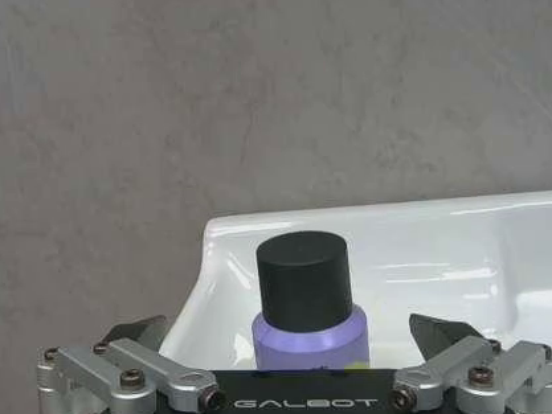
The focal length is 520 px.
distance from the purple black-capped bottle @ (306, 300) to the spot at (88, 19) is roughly 31 cm
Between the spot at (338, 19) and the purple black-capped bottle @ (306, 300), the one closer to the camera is the purple black-capped bottle @ (306, 300).
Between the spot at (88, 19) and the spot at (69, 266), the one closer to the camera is the spot at (88, 19).
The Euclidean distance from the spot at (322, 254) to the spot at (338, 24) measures 24 cm.
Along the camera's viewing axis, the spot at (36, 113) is 42 cm out.
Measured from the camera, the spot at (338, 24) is 37 cm away.
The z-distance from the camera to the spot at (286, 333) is 18 cm.
